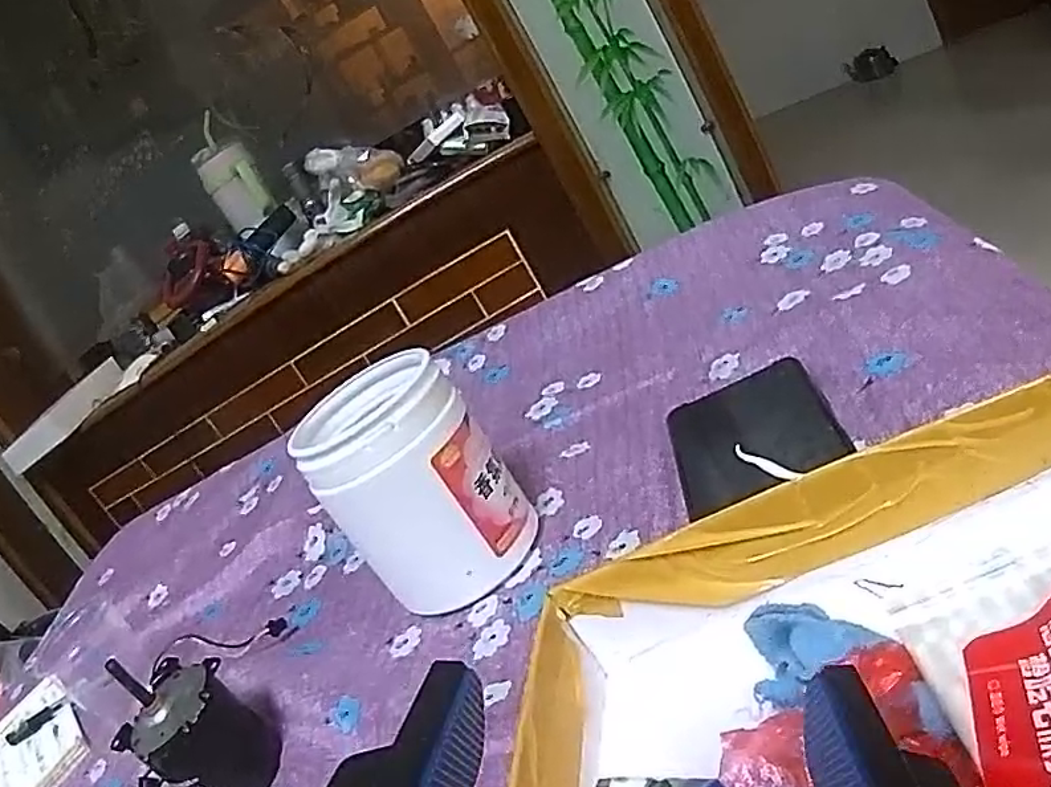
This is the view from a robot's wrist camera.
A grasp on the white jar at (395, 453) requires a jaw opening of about 8 centimeters.
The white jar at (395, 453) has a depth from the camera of 34 centimeters.
